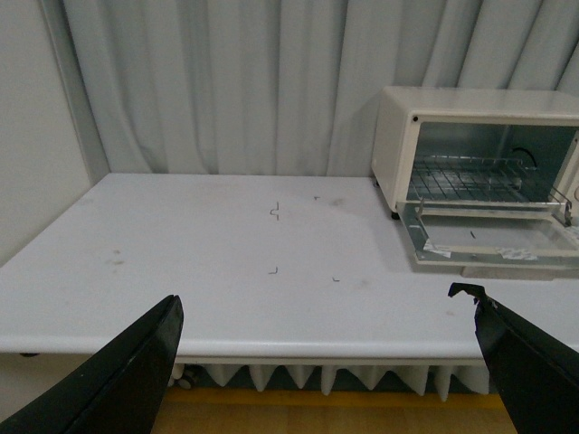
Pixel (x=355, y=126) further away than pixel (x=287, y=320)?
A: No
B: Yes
B: Yes
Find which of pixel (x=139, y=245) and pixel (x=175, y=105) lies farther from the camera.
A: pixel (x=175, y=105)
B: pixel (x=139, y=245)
A: pixel (x=175, y=105)
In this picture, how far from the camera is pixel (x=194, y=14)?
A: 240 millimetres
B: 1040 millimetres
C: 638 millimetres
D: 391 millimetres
C: 638 millimetres
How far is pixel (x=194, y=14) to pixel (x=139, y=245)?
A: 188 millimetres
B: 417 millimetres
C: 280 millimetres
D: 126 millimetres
B: 417 millimetres
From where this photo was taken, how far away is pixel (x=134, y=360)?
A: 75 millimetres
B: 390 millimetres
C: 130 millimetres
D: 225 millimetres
A: 75 millimetres
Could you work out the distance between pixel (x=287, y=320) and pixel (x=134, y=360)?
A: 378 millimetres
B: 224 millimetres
A: 378 millimetres
